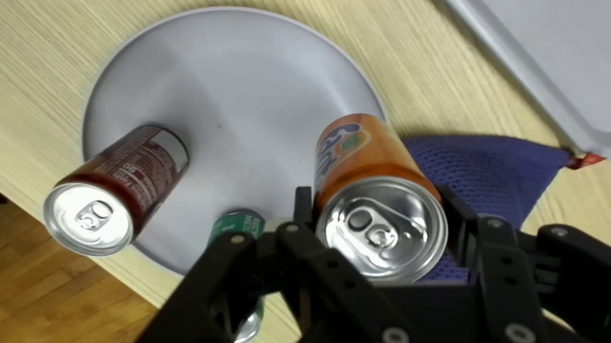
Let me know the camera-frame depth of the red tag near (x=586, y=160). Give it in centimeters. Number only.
29.9
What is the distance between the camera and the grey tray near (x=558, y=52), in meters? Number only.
0.274
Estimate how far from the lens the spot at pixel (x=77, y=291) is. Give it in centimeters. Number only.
136.3
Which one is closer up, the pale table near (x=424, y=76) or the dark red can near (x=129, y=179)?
dark red can
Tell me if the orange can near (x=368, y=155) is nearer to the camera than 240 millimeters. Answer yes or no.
yes
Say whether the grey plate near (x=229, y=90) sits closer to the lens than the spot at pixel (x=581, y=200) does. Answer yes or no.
yes
